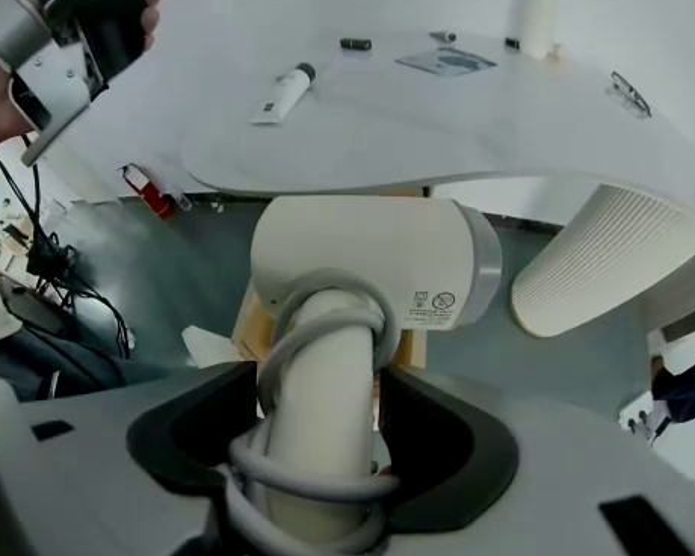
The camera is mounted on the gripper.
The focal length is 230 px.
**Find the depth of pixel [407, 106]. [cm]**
22 centimetres

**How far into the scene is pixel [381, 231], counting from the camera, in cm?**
10 centimetres

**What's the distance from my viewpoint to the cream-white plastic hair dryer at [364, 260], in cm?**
10 centimetres

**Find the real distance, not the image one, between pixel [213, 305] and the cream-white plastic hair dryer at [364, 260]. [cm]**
117 centimetres

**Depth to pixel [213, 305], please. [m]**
1.04 metres

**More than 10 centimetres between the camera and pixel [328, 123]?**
yes

